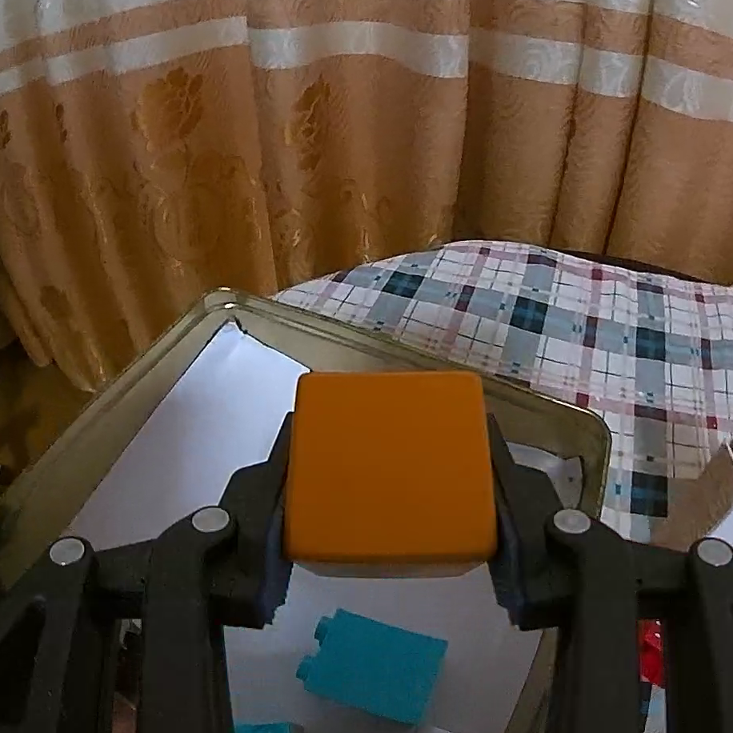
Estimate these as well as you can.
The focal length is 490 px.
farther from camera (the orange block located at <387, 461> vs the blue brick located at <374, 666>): The blue brick.
